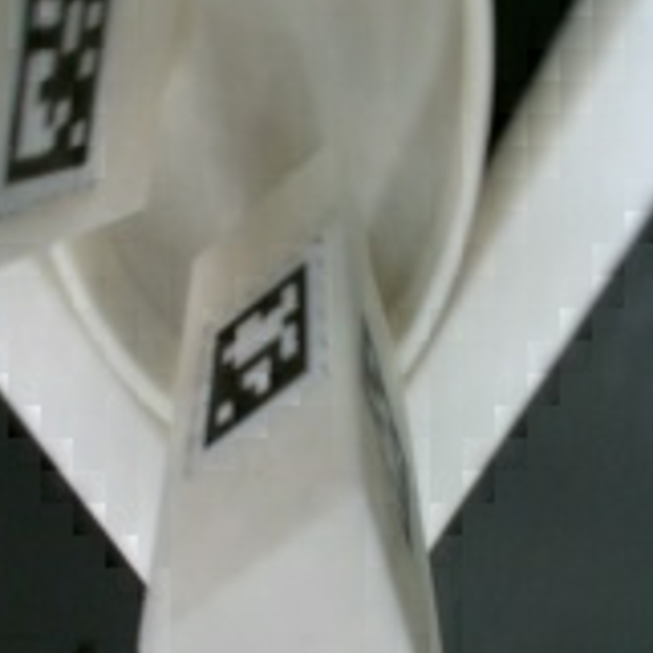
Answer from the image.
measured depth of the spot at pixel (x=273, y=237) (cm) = 12.9
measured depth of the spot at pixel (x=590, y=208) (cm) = 13.4
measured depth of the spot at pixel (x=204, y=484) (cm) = 10.0
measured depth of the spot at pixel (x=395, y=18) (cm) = 14.8
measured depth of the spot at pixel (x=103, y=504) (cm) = 15.5
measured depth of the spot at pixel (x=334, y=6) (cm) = 14.9
